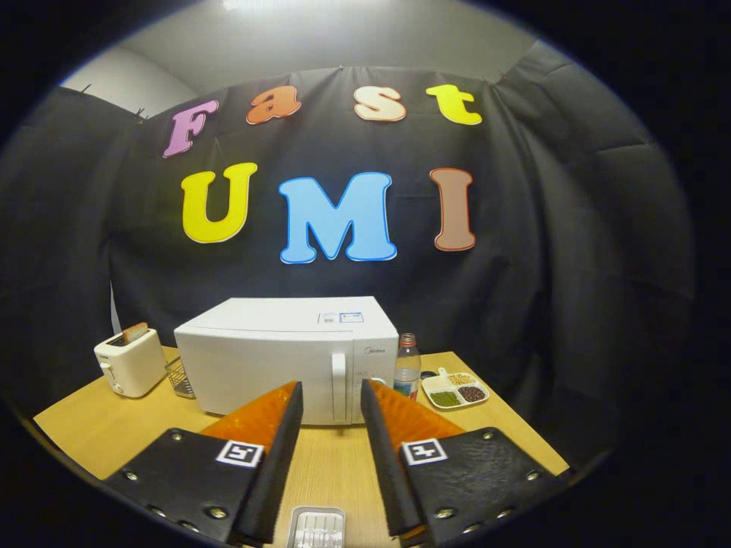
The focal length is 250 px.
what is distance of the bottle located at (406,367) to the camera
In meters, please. about 0.423 meters
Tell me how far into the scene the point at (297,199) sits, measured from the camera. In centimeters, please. about 71.9 centimeters
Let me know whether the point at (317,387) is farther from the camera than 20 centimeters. yep
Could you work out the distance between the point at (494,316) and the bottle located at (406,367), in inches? about 18.6 inches
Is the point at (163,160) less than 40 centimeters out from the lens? nope
